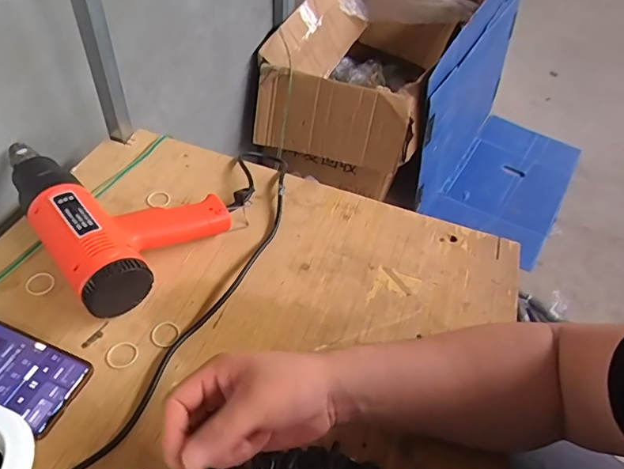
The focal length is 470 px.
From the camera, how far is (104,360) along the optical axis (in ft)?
1.509

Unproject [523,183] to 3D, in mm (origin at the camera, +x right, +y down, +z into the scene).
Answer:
(801, -192, 1773)

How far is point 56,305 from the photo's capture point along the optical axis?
1.635 ft

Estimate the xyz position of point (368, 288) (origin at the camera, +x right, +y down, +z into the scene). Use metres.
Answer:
(0.066, 0.063, 0.549)

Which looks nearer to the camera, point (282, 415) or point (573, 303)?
point (282, 415)

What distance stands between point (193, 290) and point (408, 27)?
160.0 cm

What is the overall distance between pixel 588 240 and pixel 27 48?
5.348 feet

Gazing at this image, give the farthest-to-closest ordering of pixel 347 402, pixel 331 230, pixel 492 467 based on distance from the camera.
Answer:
1. pixel 331 230
2. pixel 492 467
3. pixel 347 402

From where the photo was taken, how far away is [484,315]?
52.5 cm

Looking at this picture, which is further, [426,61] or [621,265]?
[426,61]

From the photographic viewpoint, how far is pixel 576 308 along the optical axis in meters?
1.375

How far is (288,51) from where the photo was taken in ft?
4.577

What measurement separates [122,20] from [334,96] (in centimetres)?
64.4

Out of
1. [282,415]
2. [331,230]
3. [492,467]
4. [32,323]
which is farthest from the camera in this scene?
[331,230]

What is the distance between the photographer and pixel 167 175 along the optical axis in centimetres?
64.6

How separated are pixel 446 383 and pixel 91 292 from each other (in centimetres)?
34.1

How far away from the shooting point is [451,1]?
1.689 metres

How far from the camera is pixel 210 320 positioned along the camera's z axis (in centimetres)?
50.2

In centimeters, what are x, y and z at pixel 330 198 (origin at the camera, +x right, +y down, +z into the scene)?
(2.6, -4.9, 64.0)

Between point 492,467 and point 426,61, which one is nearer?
point 492,467

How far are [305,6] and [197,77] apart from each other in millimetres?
679

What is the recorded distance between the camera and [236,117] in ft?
4.145

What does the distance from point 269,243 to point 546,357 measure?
1.049 ft
